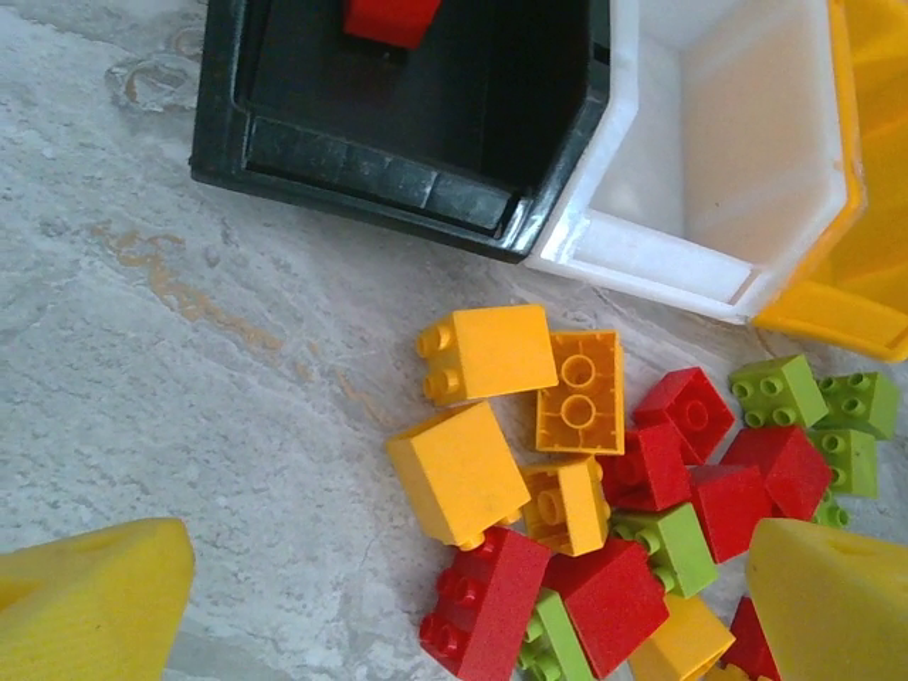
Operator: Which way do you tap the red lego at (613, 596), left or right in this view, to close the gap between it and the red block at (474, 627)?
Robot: left
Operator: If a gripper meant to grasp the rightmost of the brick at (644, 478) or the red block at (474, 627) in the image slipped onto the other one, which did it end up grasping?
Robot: the red block
